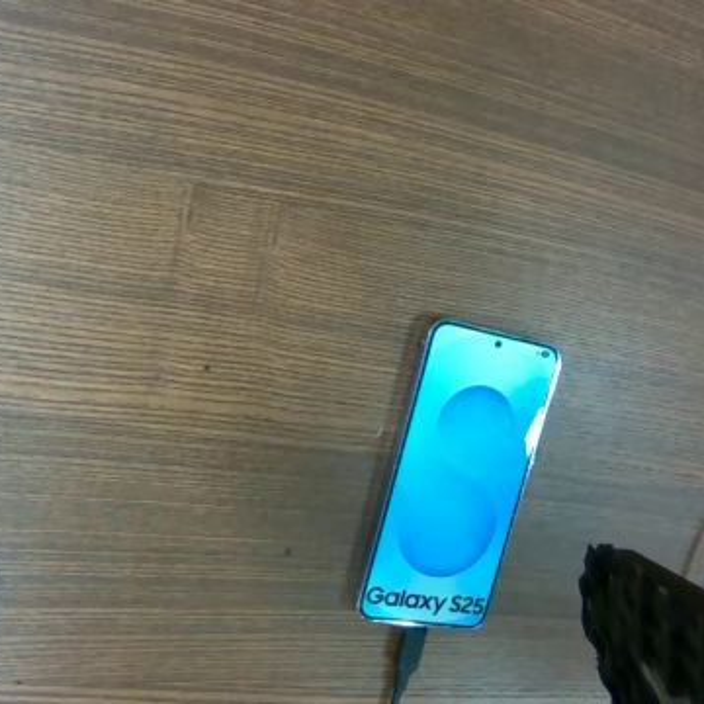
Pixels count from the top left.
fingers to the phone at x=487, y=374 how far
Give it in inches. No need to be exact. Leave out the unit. 9
